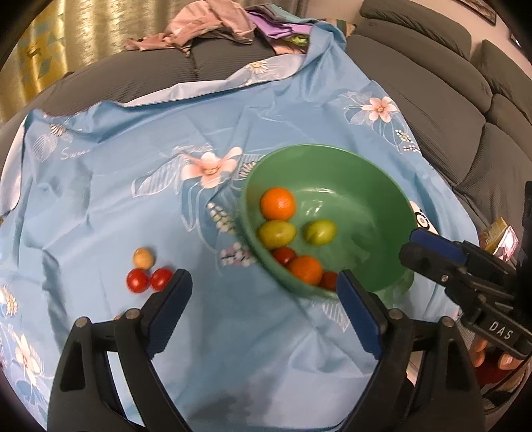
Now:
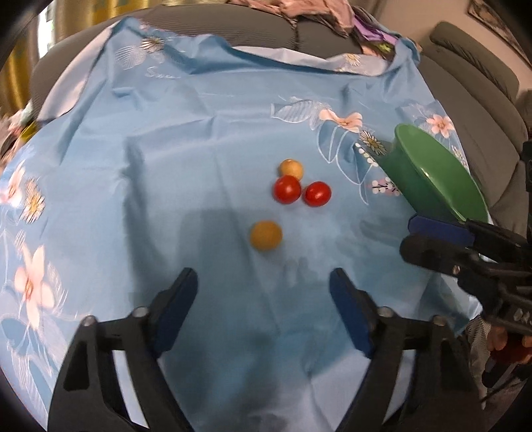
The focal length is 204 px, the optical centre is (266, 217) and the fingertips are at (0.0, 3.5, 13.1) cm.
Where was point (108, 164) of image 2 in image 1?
[37, 277]
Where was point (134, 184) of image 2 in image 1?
[51, 293]
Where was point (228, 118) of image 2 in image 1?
[99, 213]
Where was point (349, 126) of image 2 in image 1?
[215, 175]
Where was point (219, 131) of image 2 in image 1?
[97, 226]
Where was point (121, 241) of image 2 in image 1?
[52, 336]
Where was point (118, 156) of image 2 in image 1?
[40, 269]
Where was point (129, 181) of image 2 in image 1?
[47, 292]
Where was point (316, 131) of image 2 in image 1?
[178, 195]
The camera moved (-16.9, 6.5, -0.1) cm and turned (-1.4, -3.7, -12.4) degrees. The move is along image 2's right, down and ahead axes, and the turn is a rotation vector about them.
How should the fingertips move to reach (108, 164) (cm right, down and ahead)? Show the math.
Match in image 1: (37, 277)
Lens distortion: too large to triangulate
Depth by eye ≈ 15.5 cm
Right of the camera ≈ -15.9 cm
Down from the camera ≈ -5.3 cm
From the fingertips = (right, down, depth) - fingertips = (-15.9, -5.3, 15.5) - (0.0, 3.5, 13.1) = (-15.9, -8.8, 2.4) cm
Between the fingers? no
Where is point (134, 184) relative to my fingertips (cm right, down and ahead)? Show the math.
Match in image 1: (51, 293)
Lens distortion: too large to triangulate
Depth by eye ≈ 16.6 cm
Right of the camera ≈ -12.8 cm
Down from the camera ≈ -3.2 cm
From the fingertips = (right, down, depth) - fingertips = (-12.8, -3.2, 16.6) - (0.0, 3.5, 13.1) = (-12.8, -6.7, 3.5) cm
Between the fingers? no
